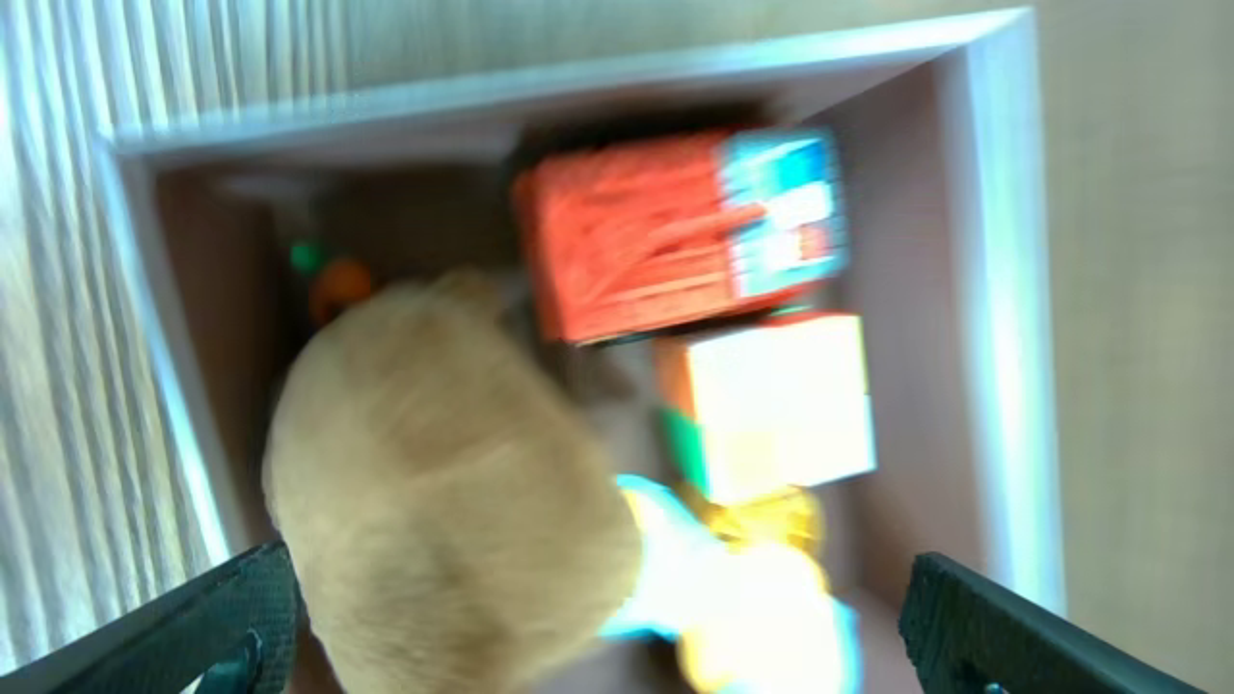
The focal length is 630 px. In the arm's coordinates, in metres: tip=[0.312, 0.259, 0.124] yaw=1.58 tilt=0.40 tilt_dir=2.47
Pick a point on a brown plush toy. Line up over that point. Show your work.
Brown plush toy: at (452, 513)
Going straight down, the gripper lands at: (558, 476)
Gap right in the image: about -0.024 m
Gap up in the image: about -0.005 m
Image right, in the arm's axes = (cos(yaw), sin(yaw)) = (cos(1.58), sin(1.58)) = (-0.009, 1.000)
Image up, in the arm's axes = (-sin(yaw), cos(yaw)) = (-1.000, -0.009)
Move = gap right * image right + gap up * image up = -0.024 * (-0.009, 1.000) + (-0.005) * (-1.000, -0.009) = (0.005, -0.024) m
Target = tip + move = (0.312, 0.259) + (0.005, -0.024) = (0.317, 0.235) m
Length of the move = sqrt(0.005^2 + (-0.024)^2) = 0.025 m
Lined up already (within 0.02 m)? 0.025 >= 0.02, so no
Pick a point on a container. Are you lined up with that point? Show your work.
Container: at (936, 251)
Going straight down, the gripper lands at: (558, 476)
Gap right in the image: about 0.109 m
Gap up in the image: about 0.051 m
Image right, in the arm's axes = (cos(yaw), sin(yaw)) = (cos(1.58), sin(1.58)) = (-0.009, 1.000)
Image up, in the arm's axes = (-sin(yaw), cos(yaw)) = (-1.000, -0.009)
Move = gap right * image right + gap up * image up = 0.109 * (-0.009, 1.000) + 0.051 * (-1.000, -0.009) = (-0.052, 0.109) m
Target = tip + move = (0.312, 0.259) + (-0.052, 0.109) = (0.260, 0.368) m
Length of the move = sqrt((-0.052)^2 + 0.109^2) = 0.121 m
Lined up (within 0.02 m)? 0.121 >= 0.02, so no
